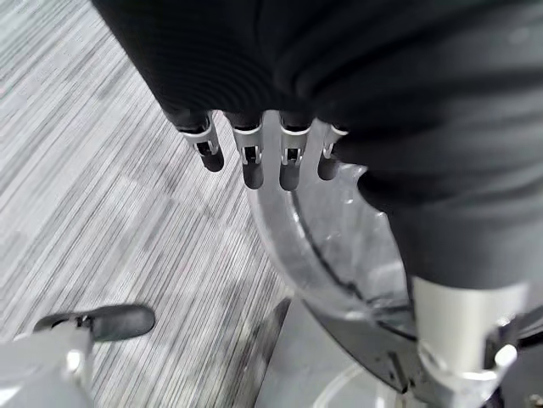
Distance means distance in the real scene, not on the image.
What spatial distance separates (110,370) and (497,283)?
0.591 m

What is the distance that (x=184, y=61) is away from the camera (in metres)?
0.068

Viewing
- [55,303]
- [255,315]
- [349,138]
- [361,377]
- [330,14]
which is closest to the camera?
[330,14]

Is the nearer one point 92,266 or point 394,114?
point 394,114

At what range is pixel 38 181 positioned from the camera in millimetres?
464

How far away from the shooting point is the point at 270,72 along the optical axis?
0.224 feet

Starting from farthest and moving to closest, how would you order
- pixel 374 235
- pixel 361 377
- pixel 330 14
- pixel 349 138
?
pixel 361 377 → pixel 374 235 → pixel 349 138 → pixel 330 14

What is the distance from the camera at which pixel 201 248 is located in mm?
562

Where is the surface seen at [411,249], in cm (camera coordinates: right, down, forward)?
(3.4, 0.8, 6.8)

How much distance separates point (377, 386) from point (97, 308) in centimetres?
46.8

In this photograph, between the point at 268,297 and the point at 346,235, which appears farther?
the point at 268,297

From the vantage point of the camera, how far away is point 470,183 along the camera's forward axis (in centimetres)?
5.3

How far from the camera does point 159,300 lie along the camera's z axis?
1.690 ft

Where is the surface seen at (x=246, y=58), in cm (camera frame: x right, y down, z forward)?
(-0.8, -4.0, 6.6)

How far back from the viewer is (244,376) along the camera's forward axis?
548mm

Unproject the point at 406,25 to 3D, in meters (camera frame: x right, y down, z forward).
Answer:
(0.021, -0.032, 0.043)

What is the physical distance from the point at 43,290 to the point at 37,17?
51.8 centimetres

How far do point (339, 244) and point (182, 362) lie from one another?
1.393ft

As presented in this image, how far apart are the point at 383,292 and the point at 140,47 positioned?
255mm

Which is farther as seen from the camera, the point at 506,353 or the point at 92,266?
the point at 92,266

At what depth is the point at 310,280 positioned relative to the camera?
0.893ft

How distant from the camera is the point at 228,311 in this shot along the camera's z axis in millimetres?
565
